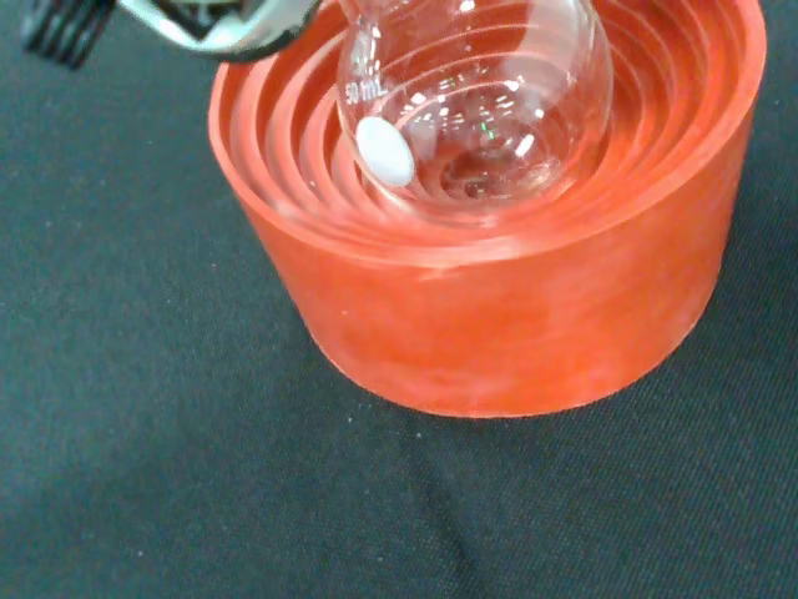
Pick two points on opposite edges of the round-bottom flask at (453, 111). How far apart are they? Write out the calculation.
True size ~ 4.7 cm
Endpoints: (341, 111), (609, 111)
Apparent size = 609 - 341 = 268 px
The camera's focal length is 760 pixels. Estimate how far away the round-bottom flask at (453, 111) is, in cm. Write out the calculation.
Distance = focal length * true size / apparent size = 760 * 4.7 / 268 = 13.3 cm
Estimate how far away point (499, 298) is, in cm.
11.3
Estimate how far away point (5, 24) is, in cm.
27.5
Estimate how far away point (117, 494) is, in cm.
15.1
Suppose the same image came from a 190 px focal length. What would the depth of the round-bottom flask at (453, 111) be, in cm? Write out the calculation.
Distance = focal length * true size / apparent size = 190 * 4.7 / 268 = 3.3 cm
